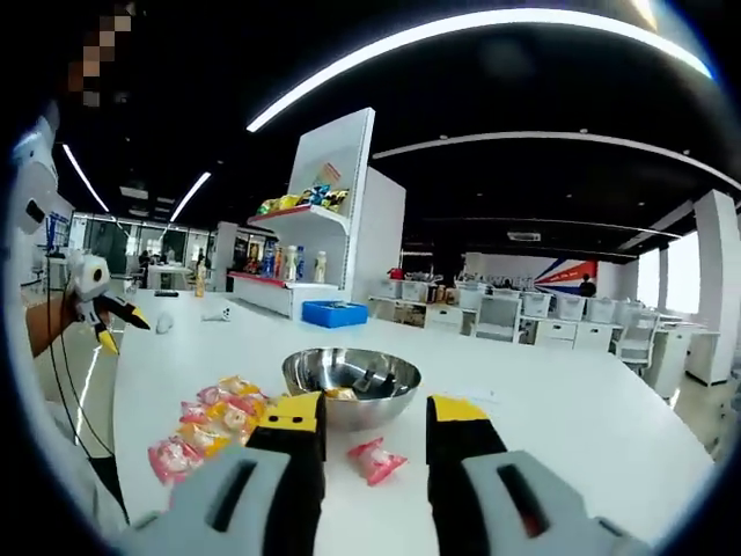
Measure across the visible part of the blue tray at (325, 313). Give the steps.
True size ≈ 30.9 cm
Edge pixels: (302, 314), (367, 314)
Size in the image = 367 - 302 = 65 px
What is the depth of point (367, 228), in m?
3.178
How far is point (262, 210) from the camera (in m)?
1.414
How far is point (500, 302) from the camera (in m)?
2.137
